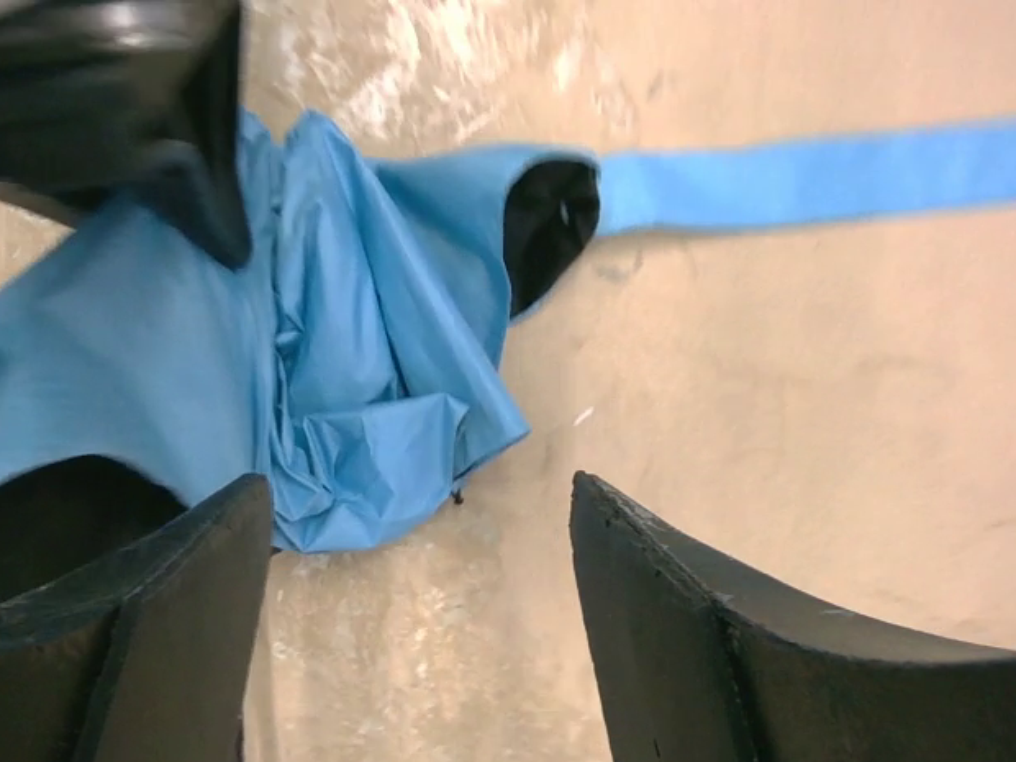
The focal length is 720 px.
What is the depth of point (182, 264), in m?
0.189
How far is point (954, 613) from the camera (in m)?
0.271
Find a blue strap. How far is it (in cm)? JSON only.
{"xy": [967, 164], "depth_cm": 26.4}
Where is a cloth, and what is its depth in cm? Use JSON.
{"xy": [295, 367], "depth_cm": 24.5}
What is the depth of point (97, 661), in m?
0.068
